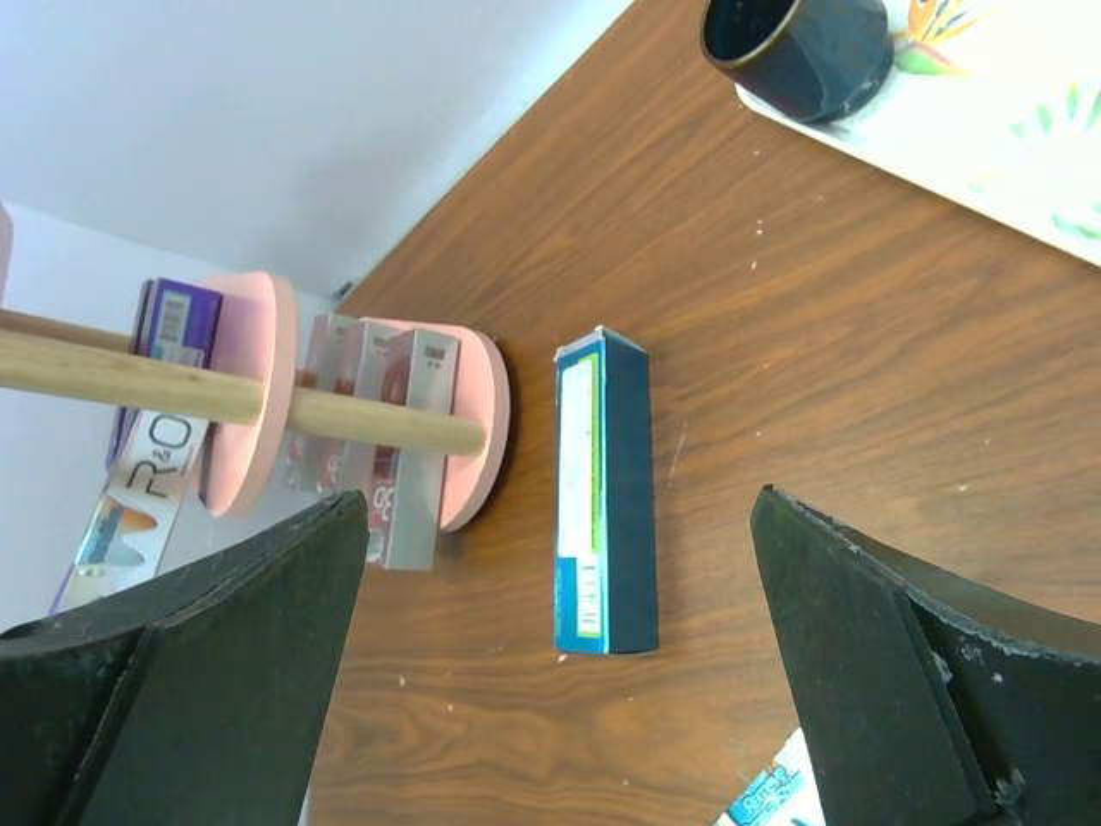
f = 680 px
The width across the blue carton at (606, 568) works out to six centimetres.
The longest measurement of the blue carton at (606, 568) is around nineteen centimetres.
